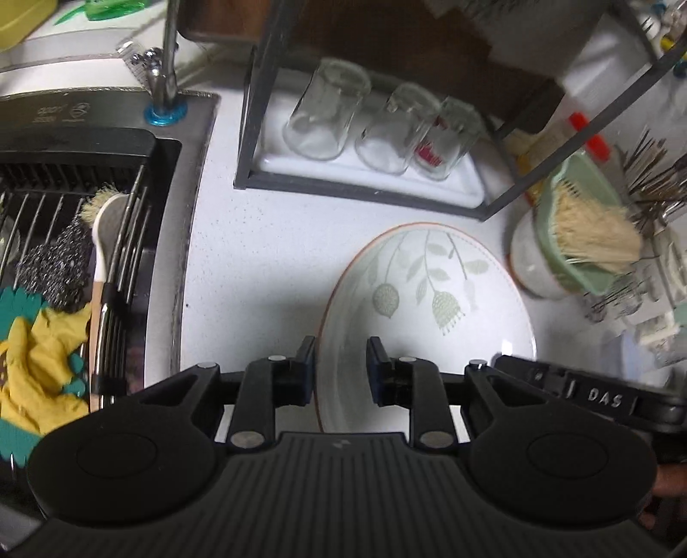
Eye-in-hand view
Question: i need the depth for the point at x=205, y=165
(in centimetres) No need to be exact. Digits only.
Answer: 25

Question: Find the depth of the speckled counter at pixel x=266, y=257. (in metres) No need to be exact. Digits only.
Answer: 0.24

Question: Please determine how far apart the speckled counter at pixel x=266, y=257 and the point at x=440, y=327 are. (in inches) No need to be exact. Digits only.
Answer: 5

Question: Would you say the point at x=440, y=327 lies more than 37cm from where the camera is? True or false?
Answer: false

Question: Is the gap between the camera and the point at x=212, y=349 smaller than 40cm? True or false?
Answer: true

